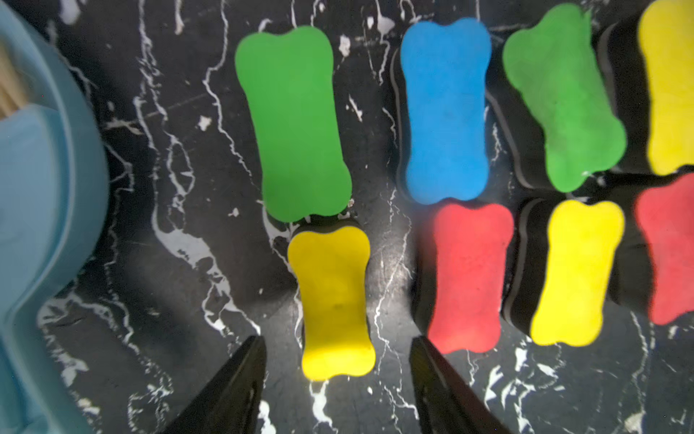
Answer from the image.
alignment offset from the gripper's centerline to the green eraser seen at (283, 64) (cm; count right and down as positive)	[-2.3, -9.4]
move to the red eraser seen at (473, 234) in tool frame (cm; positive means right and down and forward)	[6.2, -2.8, 3.4]
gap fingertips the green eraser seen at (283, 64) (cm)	10.8
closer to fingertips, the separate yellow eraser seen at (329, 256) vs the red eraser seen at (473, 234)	separate yellow eraser
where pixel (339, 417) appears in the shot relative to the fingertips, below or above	below
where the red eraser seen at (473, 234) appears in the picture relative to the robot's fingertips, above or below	above
